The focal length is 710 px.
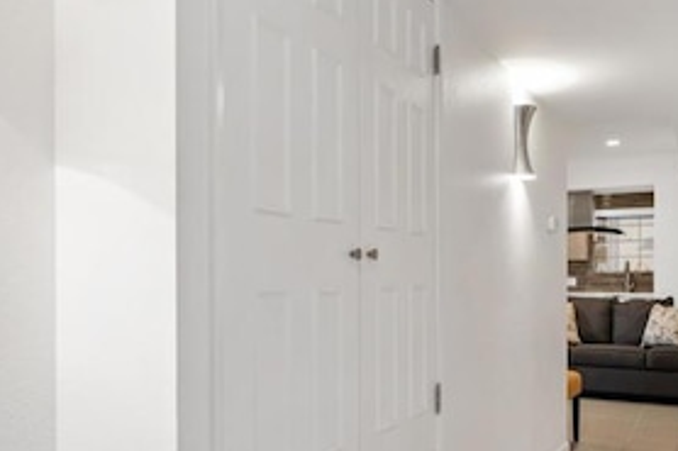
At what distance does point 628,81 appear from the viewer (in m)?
3.90

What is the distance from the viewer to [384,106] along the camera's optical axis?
7.03 feet

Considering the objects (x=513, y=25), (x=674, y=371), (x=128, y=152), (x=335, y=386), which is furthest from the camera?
(x=674, y=371)

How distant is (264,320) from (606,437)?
4386mm

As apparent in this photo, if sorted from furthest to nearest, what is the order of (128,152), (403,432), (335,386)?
(403,432) > (335,386) > (128,152)

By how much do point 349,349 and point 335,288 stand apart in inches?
7.2

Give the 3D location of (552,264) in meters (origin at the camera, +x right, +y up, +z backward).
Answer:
(1.23, -0.25, -4.26)

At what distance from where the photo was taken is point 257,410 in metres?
1.49

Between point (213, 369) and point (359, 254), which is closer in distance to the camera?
point (213, 369)

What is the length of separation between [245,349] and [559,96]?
3.23 metres

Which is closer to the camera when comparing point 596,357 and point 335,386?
point 335,386

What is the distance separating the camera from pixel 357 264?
75.8 inches

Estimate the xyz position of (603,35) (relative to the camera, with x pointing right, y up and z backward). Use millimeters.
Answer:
(1075, 765, -3115)

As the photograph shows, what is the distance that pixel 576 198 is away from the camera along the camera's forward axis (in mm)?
8180

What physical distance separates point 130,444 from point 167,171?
52 cm

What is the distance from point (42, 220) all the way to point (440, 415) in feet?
5.14

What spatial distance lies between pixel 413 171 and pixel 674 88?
2.41 metres

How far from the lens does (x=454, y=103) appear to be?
2.75 metres

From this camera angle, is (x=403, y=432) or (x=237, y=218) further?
(x=403, y=432)

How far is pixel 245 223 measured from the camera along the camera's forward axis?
58.5 inches

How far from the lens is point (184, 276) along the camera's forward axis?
128 cm

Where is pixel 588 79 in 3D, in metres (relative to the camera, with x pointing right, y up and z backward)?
(1.26, 0.73, -3.85)

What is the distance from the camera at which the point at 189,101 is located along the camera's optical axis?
4.36 ft
